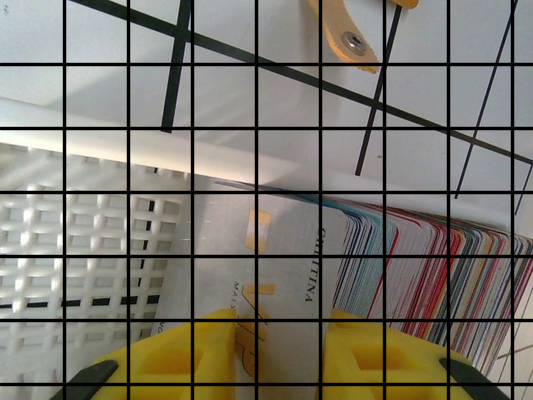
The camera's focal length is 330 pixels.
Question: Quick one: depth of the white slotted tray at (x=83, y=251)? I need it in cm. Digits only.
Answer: 11.0

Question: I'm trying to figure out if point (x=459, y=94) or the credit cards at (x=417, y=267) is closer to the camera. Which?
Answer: credit cards at (x=417, y=267)

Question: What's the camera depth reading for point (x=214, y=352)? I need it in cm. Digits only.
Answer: 6.7

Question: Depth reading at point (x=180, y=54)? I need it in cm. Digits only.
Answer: 11.3

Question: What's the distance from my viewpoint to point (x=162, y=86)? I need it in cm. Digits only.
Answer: 11.3

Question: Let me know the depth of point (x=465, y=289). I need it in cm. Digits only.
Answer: 14.0

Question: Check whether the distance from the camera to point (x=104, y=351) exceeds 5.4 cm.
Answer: yes

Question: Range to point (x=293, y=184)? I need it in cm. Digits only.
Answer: 10.2

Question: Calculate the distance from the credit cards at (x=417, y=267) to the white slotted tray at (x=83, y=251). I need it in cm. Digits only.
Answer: 11.6

